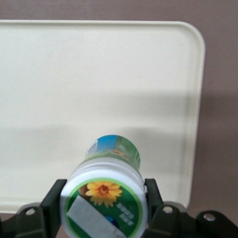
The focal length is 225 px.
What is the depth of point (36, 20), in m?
0.27
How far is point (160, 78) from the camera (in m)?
0.29
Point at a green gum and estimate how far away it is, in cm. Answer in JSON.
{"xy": [104, 208], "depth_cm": 12.8}
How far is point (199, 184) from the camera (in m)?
0.32
